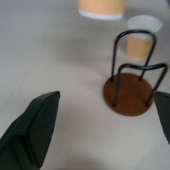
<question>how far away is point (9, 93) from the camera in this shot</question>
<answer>32.0 cm</answer>
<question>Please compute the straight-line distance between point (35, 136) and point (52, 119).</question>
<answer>2.3 cm</answer>
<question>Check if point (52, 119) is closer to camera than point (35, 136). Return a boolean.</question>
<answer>false</answer>
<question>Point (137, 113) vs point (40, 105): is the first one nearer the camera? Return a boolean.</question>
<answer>false</answer>
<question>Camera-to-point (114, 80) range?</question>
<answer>30.1 cm</answer>
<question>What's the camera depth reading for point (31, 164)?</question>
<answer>6.6 cm</answer>
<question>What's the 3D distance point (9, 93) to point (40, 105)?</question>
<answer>28.8 cm</answer>
